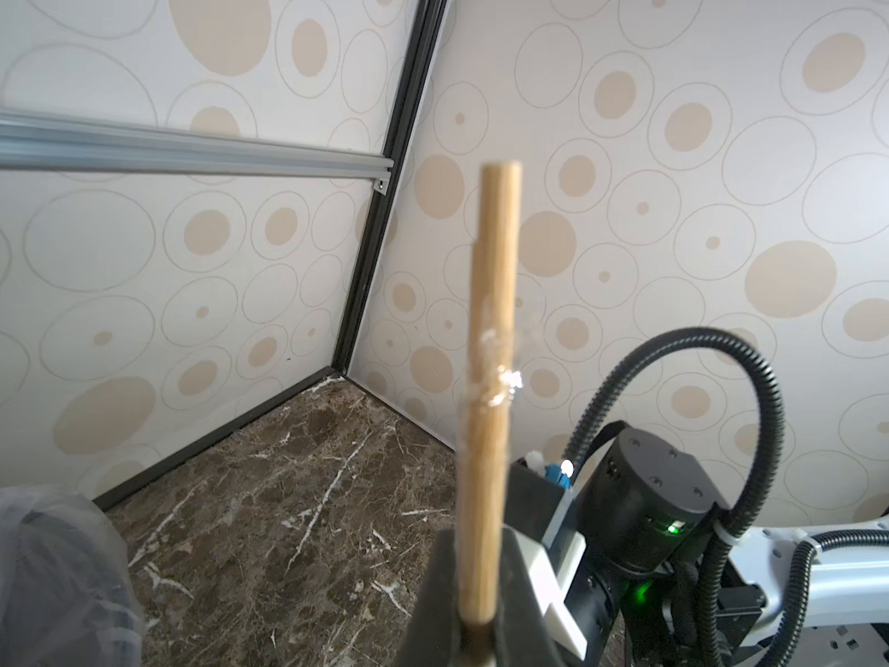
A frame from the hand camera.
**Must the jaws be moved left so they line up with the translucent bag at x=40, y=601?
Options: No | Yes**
Yes

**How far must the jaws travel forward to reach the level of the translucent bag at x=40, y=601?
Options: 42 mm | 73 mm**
73 mm

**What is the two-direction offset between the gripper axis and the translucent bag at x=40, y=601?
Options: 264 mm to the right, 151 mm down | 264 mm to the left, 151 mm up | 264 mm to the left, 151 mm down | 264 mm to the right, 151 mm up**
264 mm to the left, 151 mm down

